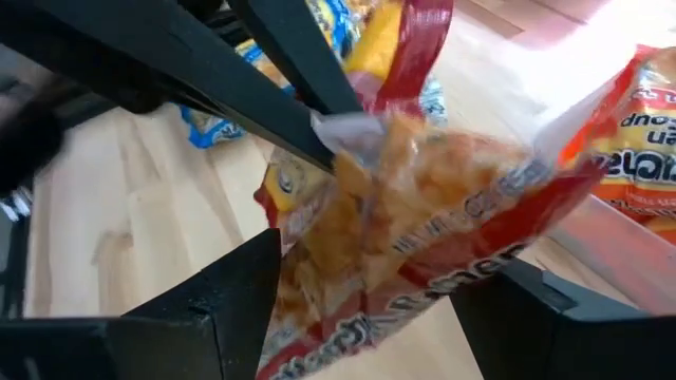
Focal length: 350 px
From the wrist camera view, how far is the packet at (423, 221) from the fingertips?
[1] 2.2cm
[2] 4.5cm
2

